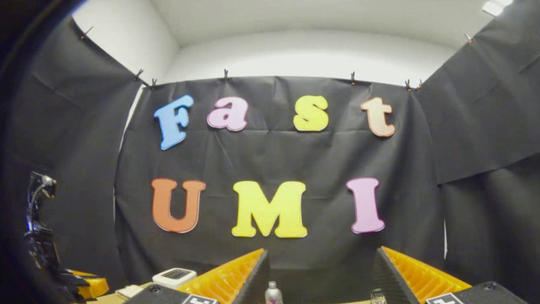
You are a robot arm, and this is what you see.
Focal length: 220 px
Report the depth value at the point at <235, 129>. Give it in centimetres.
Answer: Around 123.4 cm.
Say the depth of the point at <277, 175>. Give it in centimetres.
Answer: Roughly 112.0 cm from the viewpoint.
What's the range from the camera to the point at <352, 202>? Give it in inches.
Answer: About 39.4 in from the camera.
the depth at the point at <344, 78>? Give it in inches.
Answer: I'd say 54.1 in.
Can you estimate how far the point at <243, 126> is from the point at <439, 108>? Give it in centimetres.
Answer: 119.4 cm
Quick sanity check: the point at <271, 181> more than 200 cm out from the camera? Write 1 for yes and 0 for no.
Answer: 0
